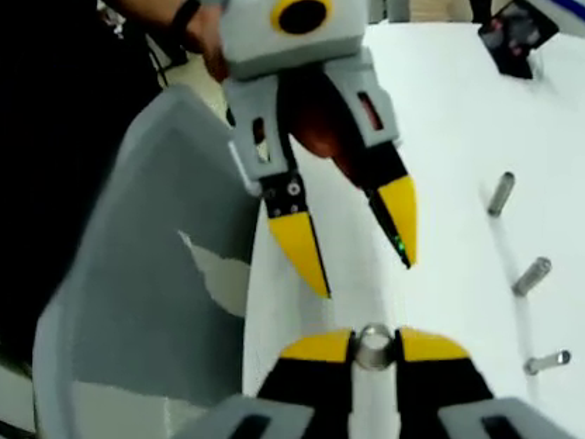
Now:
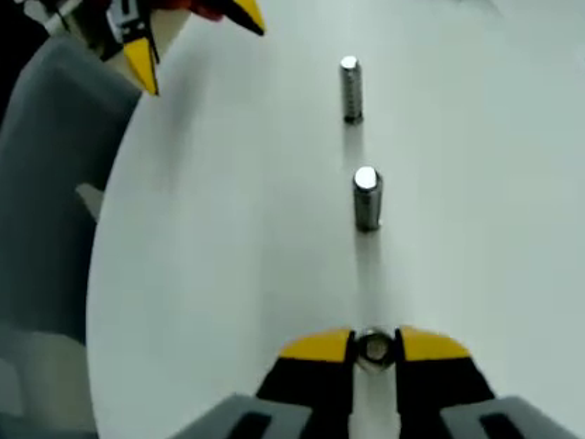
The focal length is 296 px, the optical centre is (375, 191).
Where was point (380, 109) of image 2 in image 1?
[508, 202]
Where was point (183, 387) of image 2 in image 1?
[382, 432]
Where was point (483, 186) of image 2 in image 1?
[580, 257]
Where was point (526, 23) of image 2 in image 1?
out of view
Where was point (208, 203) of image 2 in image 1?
[391, 280]
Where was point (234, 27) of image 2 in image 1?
hidden
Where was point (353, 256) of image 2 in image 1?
[513, 313]
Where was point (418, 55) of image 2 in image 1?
[522, 153]
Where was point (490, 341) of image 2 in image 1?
out of view
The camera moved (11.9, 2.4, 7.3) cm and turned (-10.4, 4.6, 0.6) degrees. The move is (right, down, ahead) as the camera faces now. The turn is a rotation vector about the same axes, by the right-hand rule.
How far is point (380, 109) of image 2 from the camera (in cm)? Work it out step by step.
Match in image 1: (508, 202)
Lens distortion: too large to triangulate
Estimated depth ≈ 24.1 cm
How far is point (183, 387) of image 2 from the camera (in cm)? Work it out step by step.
Match in image 1: (382, 432)
Lens distortion: too large to triangulate
Estimated depth ≈ 13.2 cm
